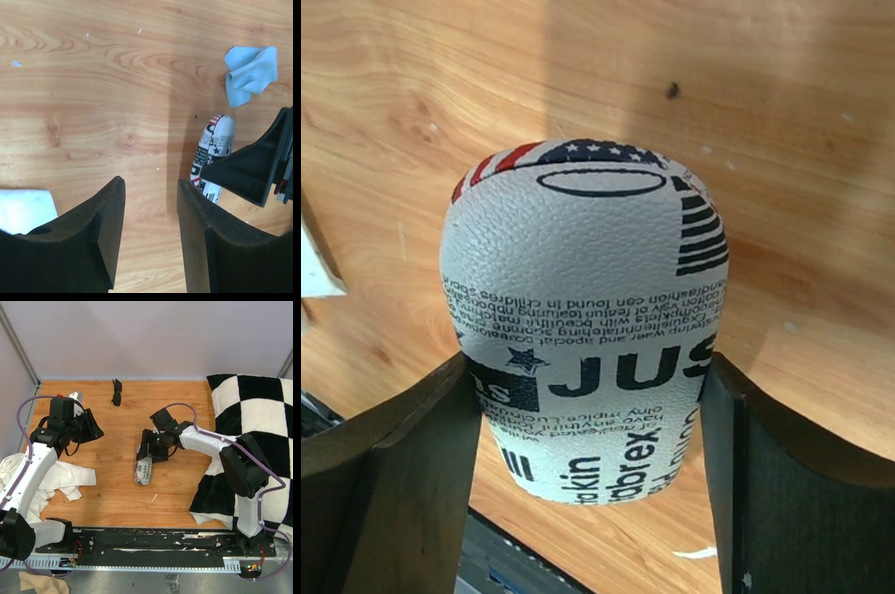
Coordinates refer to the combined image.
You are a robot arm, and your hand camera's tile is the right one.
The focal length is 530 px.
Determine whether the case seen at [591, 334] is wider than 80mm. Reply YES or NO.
NO.

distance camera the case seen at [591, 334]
11.3cm.

